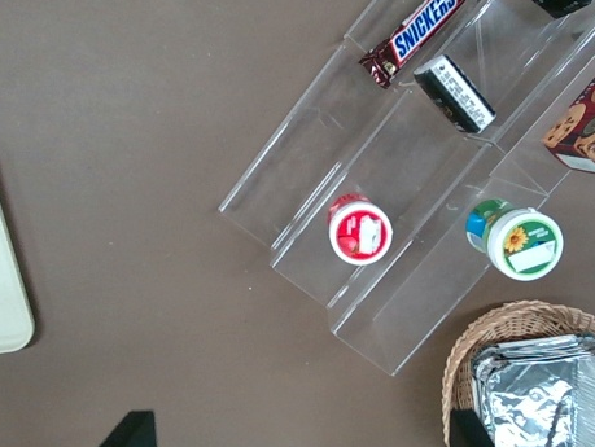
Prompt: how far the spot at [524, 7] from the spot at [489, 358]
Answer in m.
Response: 0.386 m

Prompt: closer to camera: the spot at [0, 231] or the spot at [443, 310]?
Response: The spot at [443, 310]

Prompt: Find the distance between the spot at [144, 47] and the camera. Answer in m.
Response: 0.557 m

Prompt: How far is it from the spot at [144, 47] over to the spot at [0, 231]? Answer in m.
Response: 0.255 m

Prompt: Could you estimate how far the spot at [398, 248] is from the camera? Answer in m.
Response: 0.573 m

